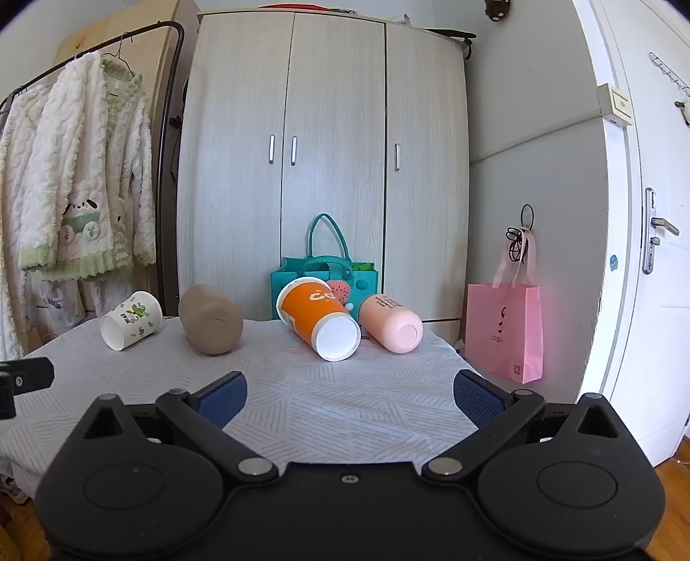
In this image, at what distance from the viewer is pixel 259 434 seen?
0.23 metres

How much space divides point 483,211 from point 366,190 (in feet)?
1.48

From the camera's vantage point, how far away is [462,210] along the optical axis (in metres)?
1.14

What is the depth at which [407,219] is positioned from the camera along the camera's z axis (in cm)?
109.8

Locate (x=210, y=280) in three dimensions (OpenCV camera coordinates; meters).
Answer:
(-0.455, -0.066, 0.988)

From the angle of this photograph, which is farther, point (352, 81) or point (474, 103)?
point (474, 103)

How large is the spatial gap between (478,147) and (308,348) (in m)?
1.09

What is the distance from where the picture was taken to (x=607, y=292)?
0.56m

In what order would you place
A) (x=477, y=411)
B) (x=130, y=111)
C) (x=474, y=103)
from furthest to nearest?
(x=474, y=103), (x=130, y=111), (x=477, y=411)

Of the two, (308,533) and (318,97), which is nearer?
(308,533)

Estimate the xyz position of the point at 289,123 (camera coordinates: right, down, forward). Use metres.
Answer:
(-0.196, -0.587, 0.934)

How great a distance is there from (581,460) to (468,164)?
4.158 feet

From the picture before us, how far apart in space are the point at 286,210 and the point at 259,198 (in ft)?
0.33

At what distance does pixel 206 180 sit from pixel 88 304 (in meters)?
0.75

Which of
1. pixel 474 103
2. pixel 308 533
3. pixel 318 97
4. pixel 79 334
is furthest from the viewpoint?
pixel 474 103

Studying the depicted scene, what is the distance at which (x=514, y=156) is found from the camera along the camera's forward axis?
2.837ft

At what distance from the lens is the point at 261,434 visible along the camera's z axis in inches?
9.16

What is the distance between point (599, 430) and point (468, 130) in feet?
4.39

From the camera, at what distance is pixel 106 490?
39 millimetres

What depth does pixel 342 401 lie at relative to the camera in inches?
11.51

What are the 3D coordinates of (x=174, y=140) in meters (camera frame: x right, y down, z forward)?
(-0.746, -0.686, 1.097)

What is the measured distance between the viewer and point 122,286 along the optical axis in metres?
0.90

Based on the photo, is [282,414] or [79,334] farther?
[79,334]
